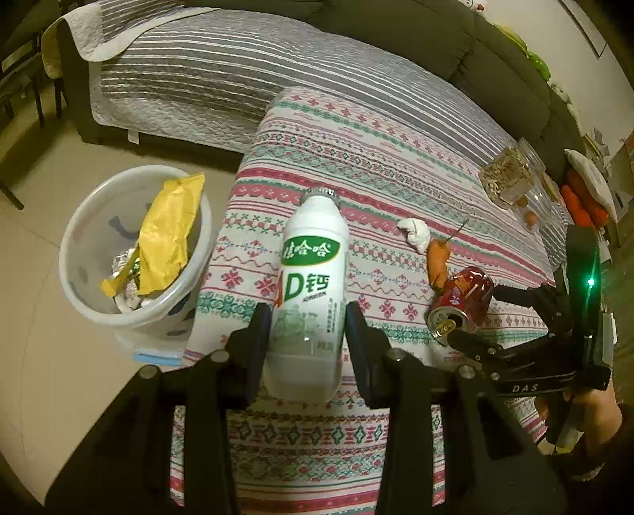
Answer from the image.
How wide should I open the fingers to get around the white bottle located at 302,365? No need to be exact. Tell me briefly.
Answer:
3 cm
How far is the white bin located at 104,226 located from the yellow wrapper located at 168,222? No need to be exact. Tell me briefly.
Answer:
Straight line: 13 cm.
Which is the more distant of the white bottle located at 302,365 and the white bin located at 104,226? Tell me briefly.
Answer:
The white bin is further.
